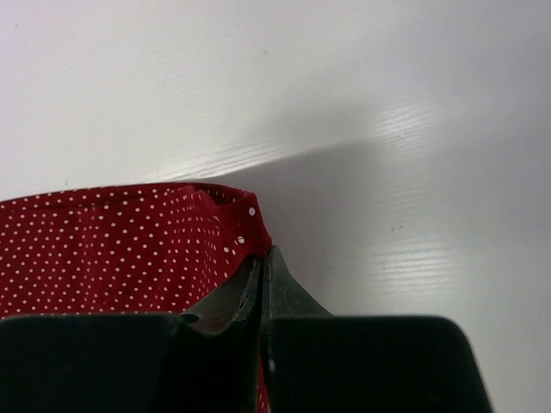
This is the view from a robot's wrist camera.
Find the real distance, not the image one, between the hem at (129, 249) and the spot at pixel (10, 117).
About 17.8 cm.

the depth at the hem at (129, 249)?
Around 31.6 cm.

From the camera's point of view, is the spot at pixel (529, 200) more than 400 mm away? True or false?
False.

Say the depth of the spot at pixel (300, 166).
I'd say 28.0 cm.

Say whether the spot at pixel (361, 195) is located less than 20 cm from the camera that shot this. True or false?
False.

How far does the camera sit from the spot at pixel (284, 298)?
Close to 8.7 cm.

